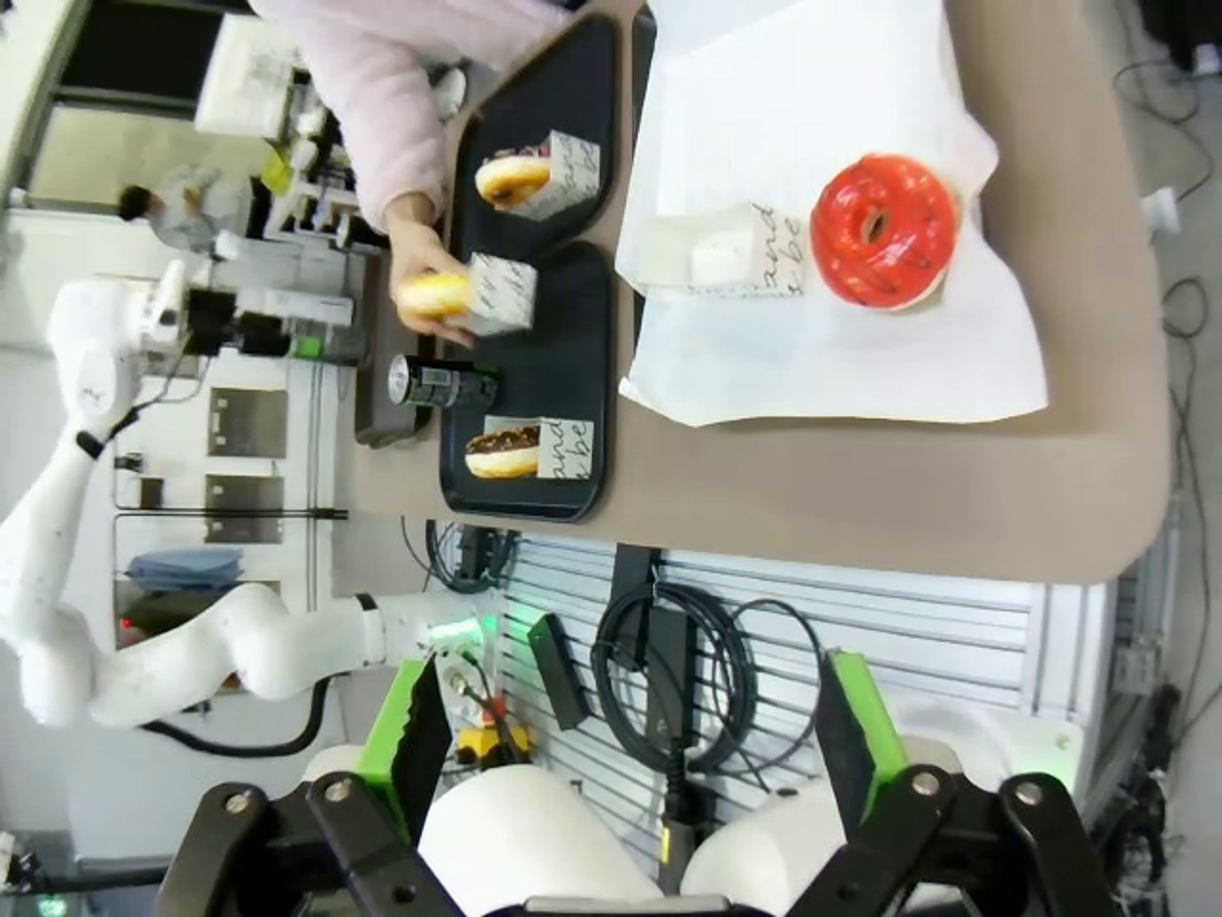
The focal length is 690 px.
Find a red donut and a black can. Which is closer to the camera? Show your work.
Red donut: at (884, 220), depth ≈ 35.4 cm
Black can: at (417, 381), depth ≈ 68.7 cm
Depths: 35.4 < 68.7
Closer to the camera: red donut
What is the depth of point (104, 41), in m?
2.39
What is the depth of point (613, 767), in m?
0.83
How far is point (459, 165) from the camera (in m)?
0.88
